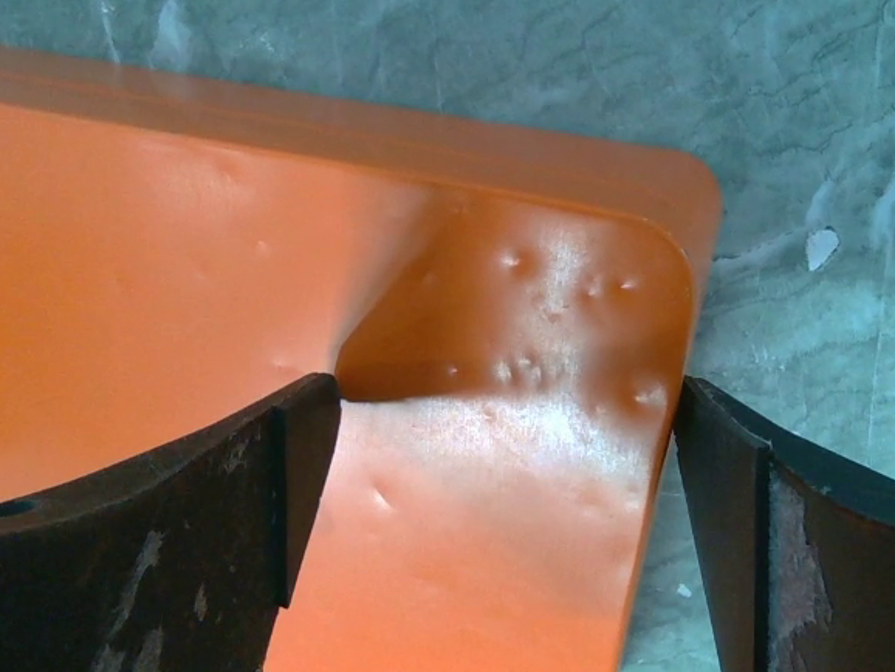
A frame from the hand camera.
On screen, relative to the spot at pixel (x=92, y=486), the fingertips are higher.
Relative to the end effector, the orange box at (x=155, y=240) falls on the left.
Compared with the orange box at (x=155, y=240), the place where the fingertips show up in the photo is lower.
